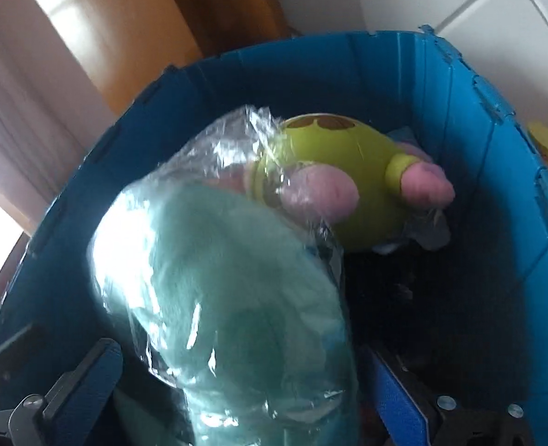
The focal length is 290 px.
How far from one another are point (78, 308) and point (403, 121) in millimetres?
501

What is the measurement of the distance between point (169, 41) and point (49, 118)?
85.2 cm

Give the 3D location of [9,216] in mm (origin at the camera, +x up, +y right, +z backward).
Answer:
(65, -961, -715)

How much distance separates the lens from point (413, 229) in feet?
0.85

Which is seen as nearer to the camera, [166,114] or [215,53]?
[166,114]

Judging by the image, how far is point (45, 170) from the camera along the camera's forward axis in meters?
0.85

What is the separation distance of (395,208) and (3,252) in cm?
137.3

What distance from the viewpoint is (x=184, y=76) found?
403mm

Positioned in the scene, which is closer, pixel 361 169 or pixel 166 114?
pixel 361 169

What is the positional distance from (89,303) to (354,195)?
0.26 meters

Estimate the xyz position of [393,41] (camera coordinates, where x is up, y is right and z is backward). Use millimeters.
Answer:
(256, 173, -316)

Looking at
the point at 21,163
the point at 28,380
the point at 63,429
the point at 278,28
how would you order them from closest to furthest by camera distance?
1. the point at 63,429
2. the point at 28,380
3. the point at 278,28
4. the point at 21,163

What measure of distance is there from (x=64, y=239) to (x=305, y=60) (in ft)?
1.25

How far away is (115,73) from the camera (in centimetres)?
46.3

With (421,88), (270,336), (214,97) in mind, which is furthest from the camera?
(214,97)

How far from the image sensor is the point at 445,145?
0.896ft

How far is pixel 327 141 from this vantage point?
0.598 ft

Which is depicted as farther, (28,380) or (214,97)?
(214,97)

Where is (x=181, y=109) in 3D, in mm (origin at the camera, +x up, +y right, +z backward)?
(177, -135, -397)

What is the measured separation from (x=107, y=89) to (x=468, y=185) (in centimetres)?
66.2

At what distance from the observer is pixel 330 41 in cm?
33.7

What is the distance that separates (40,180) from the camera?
81.4cm

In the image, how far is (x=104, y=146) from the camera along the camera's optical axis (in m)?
0.27
